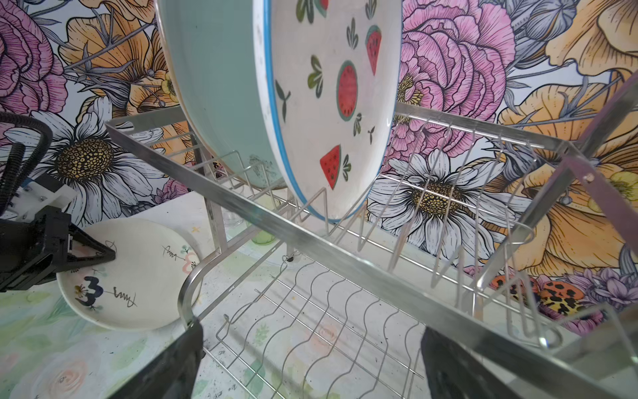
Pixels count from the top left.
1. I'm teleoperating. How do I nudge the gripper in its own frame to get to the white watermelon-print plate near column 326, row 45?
Right by 11 millimeters; up by 112 millimeters; forward by 109 millimeters.
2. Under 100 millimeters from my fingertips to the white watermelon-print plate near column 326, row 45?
No.
